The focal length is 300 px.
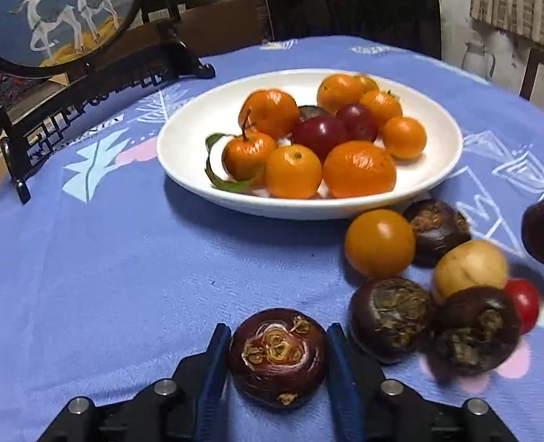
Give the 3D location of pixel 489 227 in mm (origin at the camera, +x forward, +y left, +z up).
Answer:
(167, -153, 1)

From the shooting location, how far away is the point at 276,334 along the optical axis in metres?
0.106

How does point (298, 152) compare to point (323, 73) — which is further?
point (323, 73)

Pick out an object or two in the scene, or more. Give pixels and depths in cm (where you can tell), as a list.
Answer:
- dark brown water chestnut (277, 359)
- tan fruit (469, 270): 10.9 cm
- white plate (186, 160): 22.7 cm
- red tomato (524, 299): 10.3 cm
- black stand (57, 7)

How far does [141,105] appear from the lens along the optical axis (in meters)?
0.445

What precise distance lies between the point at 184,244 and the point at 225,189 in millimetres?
45

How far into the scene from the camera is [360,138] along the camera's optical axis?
0.702ft

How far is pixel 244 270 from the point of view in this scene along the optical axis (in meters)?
0.166

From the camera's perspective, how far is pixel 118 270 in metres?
0.179

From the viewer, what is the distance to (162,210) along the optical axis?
0.217 m

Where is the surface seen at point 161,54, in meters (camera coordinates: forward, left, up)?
(0.470, 0.207, 0.323)

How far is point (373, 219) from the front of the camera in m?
0.139

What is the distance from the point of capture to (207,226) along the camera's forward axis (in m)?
0.197

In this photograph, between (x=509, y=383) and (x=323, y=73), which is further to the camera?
(x=323, y=73)

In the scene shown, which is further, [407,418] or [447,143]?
[447,143]

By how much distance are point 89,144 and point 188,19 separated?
0.952 metres

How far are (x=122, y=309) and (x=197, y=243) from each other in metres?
0.064

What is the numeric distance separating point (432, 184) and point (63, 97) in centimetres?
49.9
